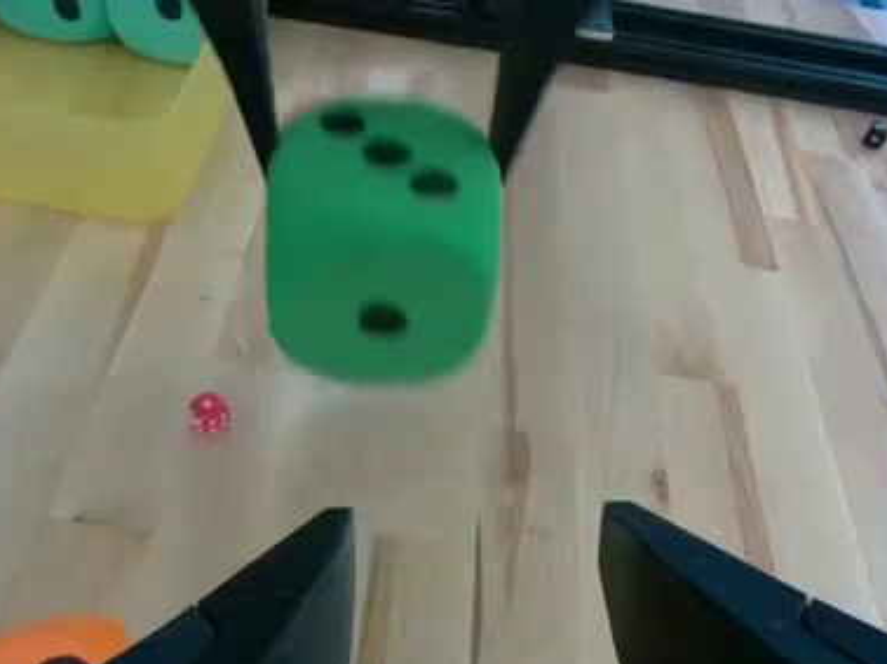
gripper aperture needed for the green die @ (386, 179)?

About 2.9 inches across.

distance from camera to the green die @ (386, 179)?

Estimated at 9.6 inches.

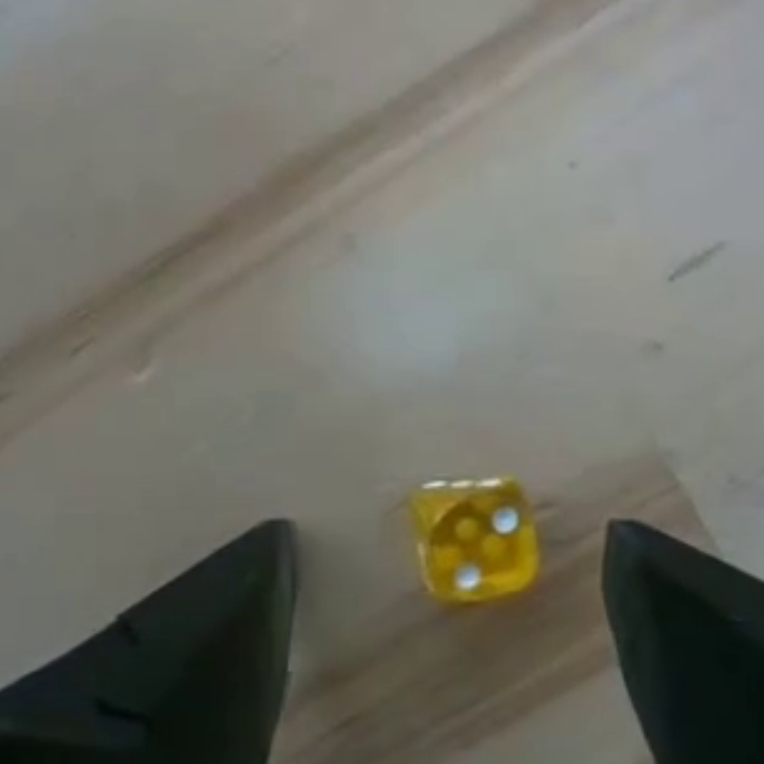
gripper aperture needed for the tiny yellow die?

About 0.6 inches across.

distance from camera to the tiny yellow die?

Estimated at 4.2 inches.

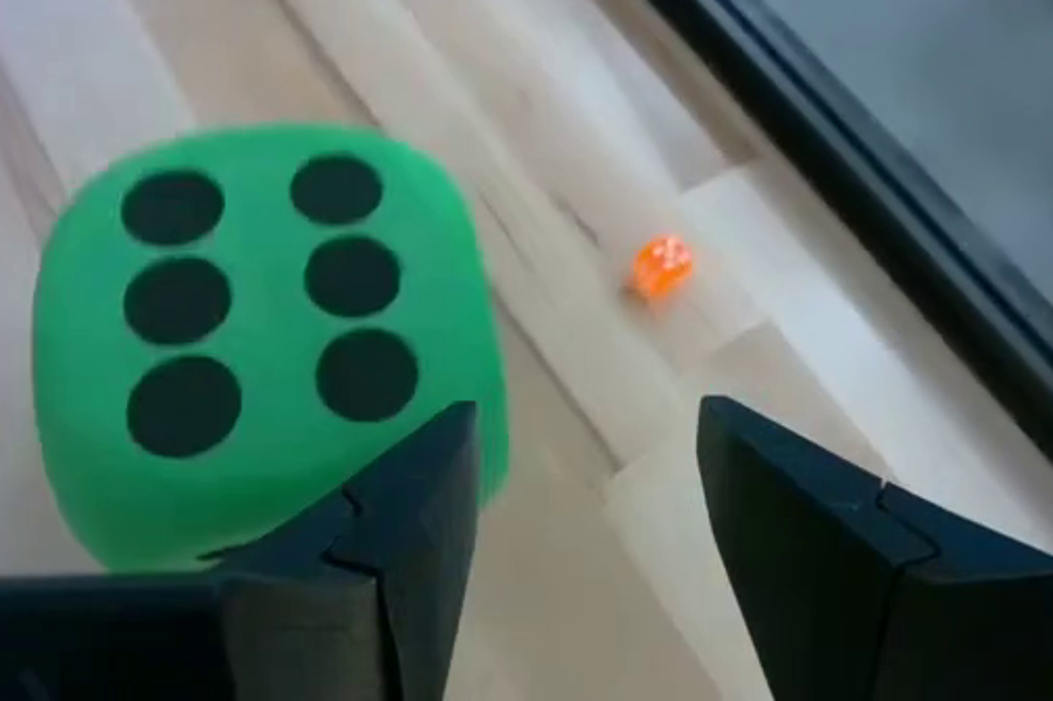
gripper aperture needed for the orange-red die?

About 0.8 inches across.

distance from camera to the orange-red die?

Estimated at 8.5 inches.

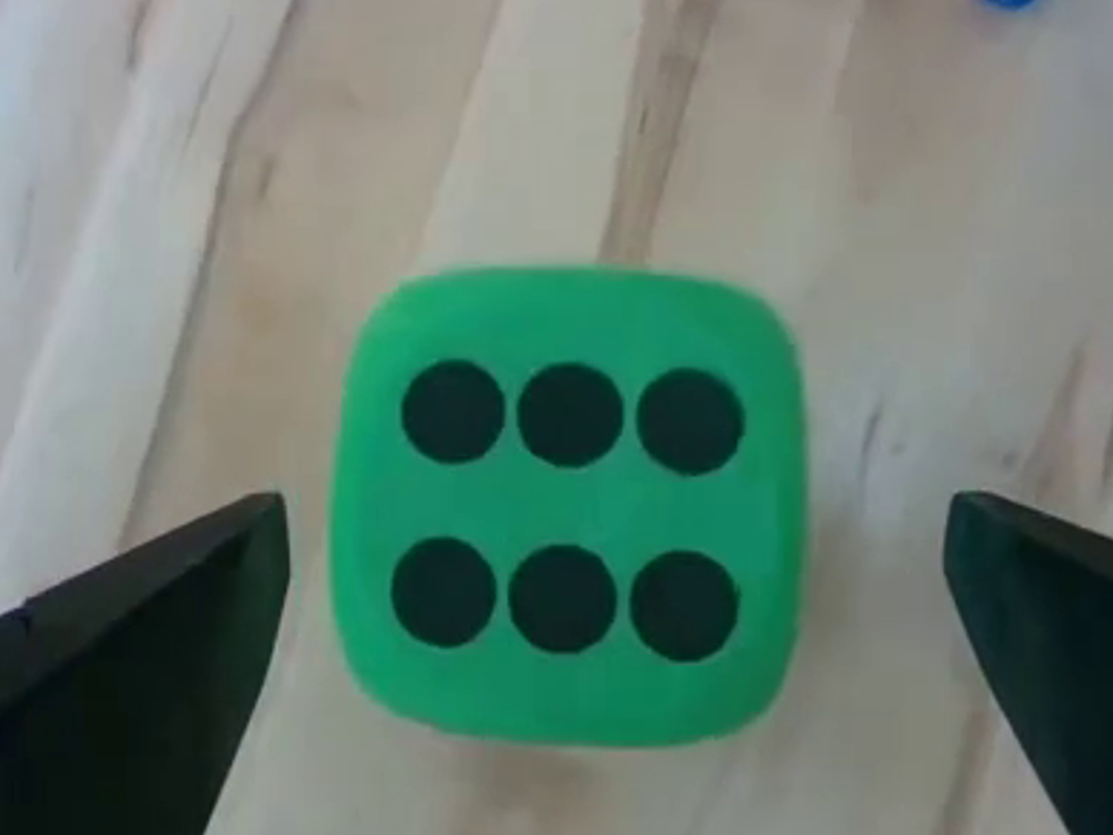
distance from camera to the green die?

Estimated at 5.8 inches.

